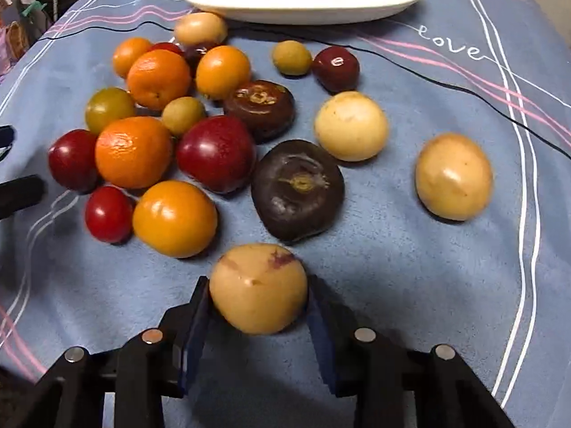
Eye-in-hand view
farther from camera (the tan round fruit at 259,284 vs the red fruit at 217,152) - The red fruit.
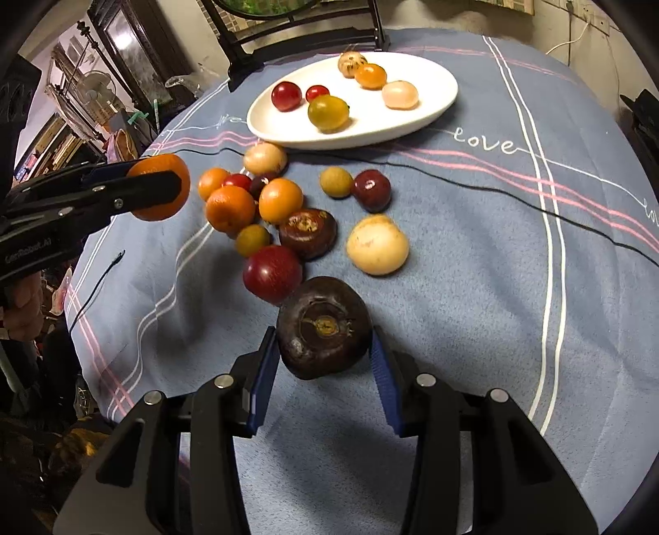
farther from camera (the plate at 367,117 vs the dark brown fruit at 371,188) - The plate.
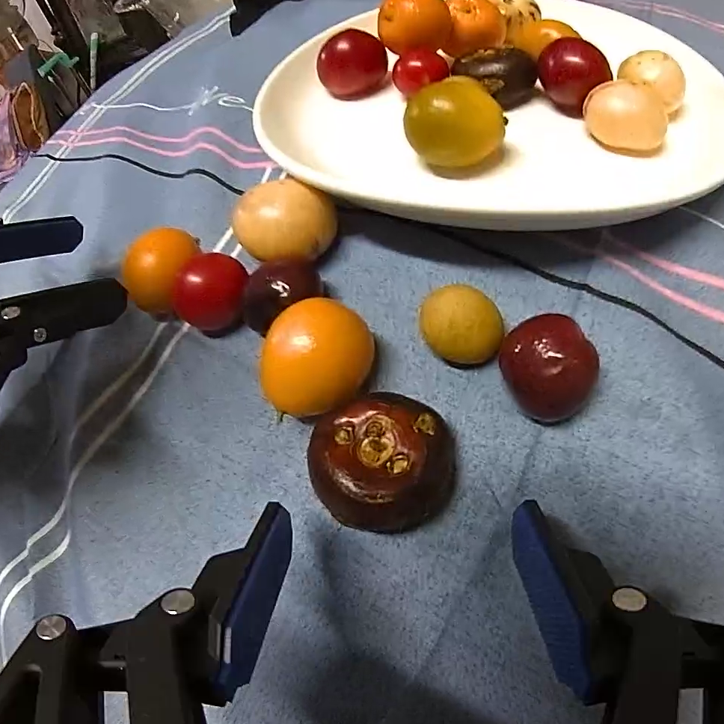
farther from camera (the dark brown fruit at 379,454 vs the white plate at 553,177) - The white plate.
